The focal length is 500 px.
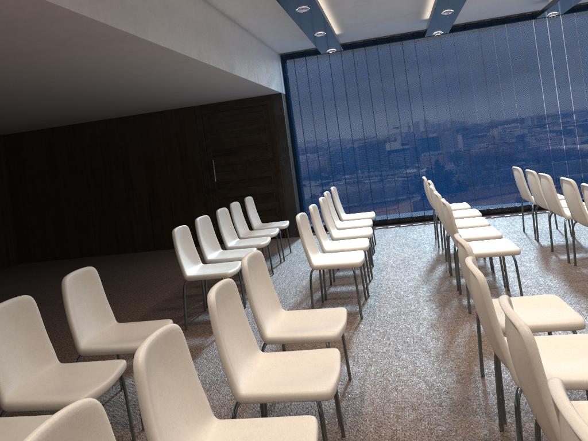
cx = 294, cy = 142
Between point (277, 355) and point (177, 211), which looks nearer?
point (277, 355)

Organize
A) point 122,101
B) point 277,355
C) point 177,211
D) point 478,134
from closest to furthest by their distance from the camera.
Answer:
point 277,355
point 122,101
point 478,134
point 177,211

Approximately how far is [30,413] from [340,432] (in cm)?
209

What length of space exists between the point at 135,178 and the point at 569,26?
7665 millimetres

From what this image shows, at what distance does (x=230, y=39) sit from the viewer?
6.00 m

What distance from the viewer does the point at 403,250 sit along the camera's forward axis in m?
6.55

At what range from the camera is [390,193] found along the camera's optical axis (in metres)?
8.44

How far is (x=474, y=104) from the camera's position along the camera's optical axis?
323 inches

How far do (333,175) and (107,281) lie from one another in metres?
3.88

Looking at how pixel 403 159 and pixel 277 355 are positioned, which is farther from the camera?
pixel 403 159

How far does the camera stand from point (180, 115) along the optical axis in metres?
8.87

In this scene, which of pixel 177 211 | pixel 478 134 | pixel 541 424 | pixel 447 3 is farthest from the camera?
pixel 177 211

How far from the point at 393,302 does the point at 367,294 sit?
320 mm

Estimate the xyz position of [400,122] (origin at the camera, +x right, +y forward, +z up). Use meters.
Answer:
(1.77, 8.38, 0.35)

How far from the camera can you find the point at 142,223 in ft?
29.6

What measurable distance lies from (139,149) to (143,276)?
2753 mm

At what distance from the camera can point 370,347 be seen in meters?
3.64

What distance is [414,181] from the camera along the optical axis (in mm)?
8364

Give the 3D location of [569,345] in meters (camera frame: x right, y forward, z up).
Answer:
(1.23, 2.25, -0.91)

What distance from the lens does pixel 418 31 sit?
8310 mm

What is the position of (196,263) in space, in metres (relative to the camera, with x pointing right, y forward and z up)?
(-0.95, 4.91, -1.18)

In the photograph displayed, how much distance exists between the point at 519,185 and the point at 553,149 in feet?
6.58

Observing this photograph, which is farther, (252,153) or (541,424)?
(252,153)
